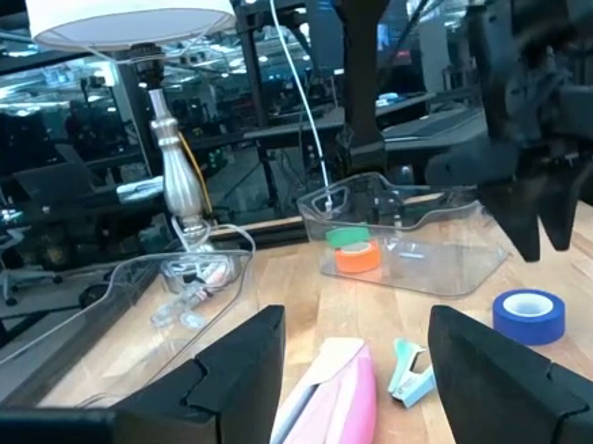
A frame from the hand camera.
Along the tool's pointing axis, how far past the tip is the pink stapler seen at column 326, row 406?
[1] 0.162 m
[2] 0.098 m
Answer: [1]
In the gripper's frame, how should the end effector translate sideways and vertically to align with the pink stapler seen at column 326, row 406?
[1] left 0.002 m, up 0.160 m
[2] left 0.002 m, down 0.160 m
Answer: [2]
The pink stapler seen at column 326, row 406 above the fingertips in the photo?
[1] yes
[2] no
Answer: [2]
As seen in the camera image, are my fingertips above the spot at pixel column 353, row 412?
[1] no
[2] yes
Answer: [2]
